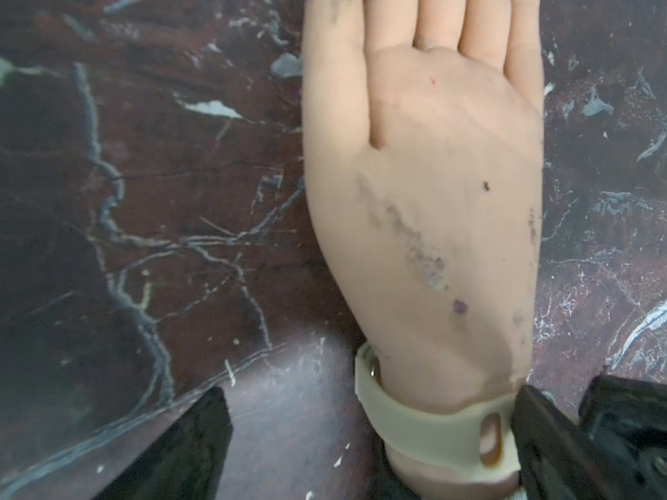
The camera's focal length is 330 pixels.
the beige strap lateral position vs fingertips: 20 millimeters to the right
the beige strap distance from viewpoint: 94 millimeters
